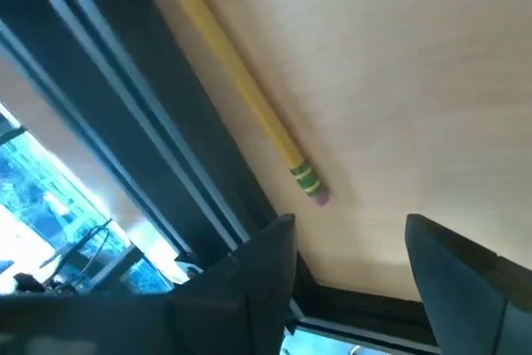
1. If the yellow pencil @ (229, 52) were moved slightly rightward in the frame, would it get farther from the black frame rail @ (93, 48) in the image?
yes
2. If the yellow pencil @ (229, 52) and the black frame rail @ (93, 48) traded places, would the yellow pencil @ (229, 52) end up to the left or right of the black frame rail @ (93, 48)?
left
